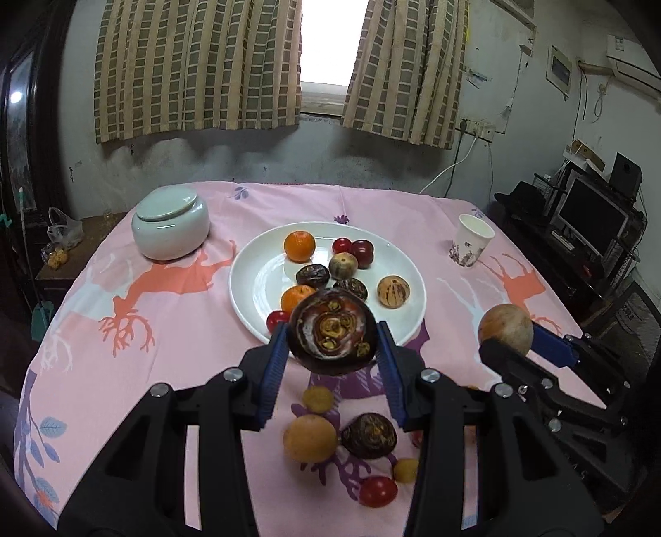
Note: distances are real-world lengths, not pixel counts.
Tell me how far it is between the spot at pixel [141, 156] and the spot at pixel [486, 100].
1589mm
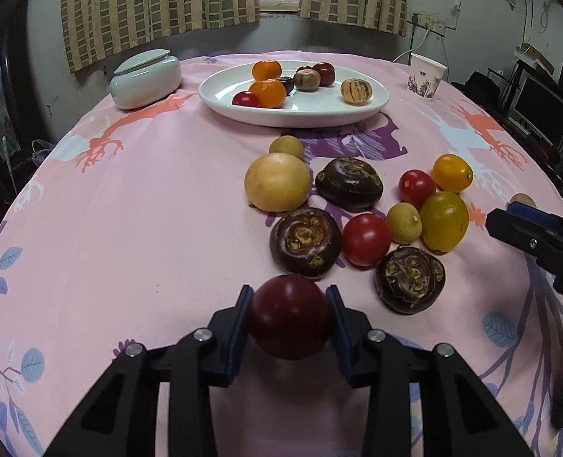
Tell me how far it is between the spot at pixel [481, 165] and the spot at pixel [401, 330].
259mm
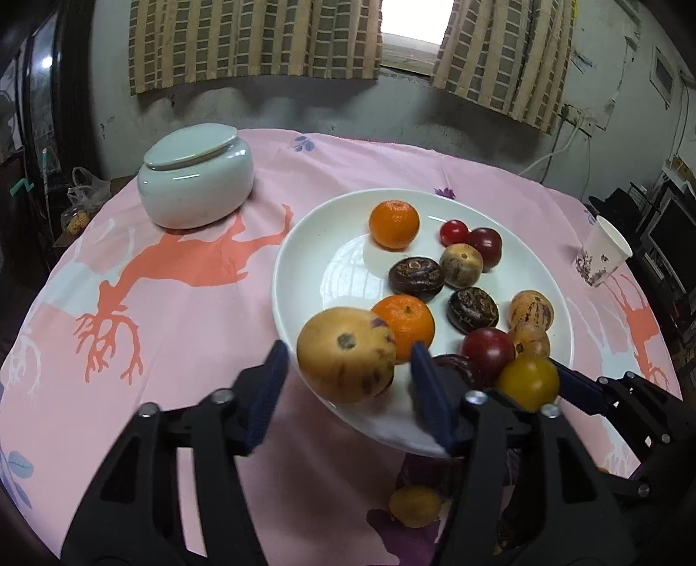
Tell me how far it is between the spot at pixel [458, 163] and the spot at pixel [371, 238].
286mm
